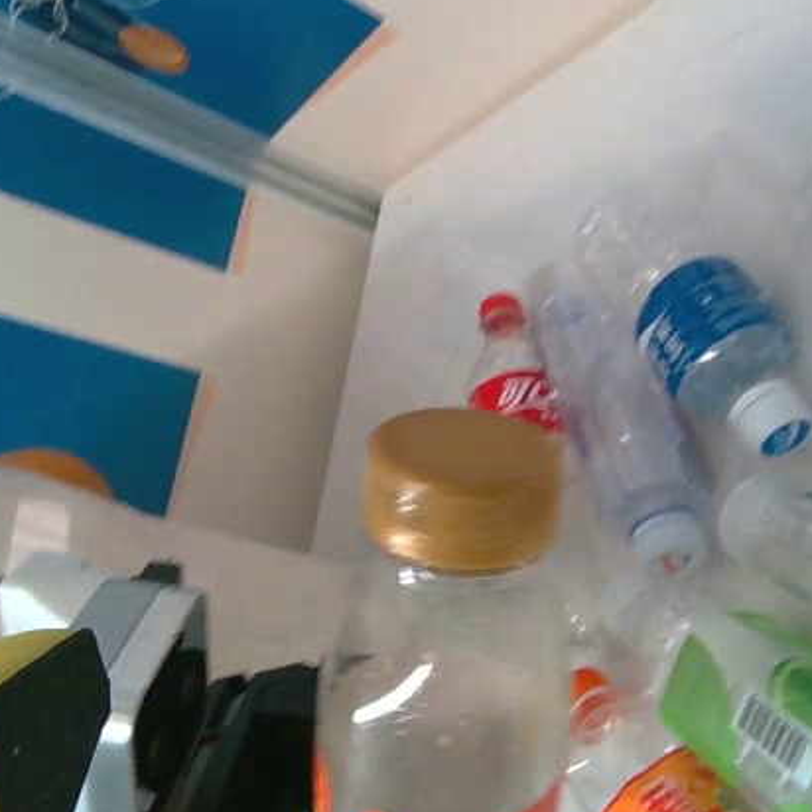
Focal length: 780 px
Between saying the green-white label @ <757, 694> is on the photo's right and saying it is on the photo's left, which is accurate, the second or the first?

the first

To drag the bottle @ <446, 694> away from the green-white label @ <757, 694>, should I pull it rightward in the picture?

no

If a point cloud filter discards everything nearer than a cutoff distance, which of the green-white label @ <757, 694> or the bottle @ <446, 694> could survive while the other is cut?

the green-white label

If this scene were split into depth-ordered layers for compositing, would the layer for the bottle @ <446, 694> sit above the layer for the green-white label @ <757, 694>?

yes

